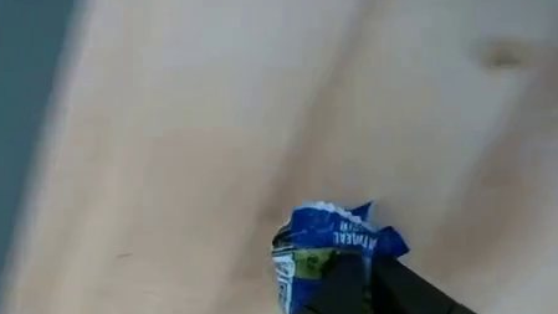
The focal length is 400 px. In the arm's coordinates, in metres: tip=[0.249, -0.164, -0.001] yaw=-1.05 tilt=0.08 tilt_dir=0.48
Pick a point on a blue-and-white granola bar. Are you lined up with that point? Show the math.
Blue-and-white granola bar: pixel (320, 243)
Spot straight below the gripper: (360, 257)
Error right in the picture ~ -0.012 m
Error up in the picture ~ 0.008 m
Picture right, in the arm's axes = (cos(yaw), sin(yaw)) = (cos(-1.05), sin(-1.05)) = (0.498, -0.867)
Picture up, in the arm's axes = (-sin(yaw), cos(yaw)) = (0.867, 0.498)
Move = error right * picture right + error up * picture up = -0.012 * (0.498, -0.867) + 0.008 * (0.867, 0.498) = (0.001, 0.014) m
Target = tip + move = (0.249, -0.164) + (0.001, 0.014) = (0.250, -0.150) m
Distance to move = sqrt(0.001**2 + 0.014**2) = 0.014 m
Lined up (within 0.02 m)? 0.014 < 0.02, so yes
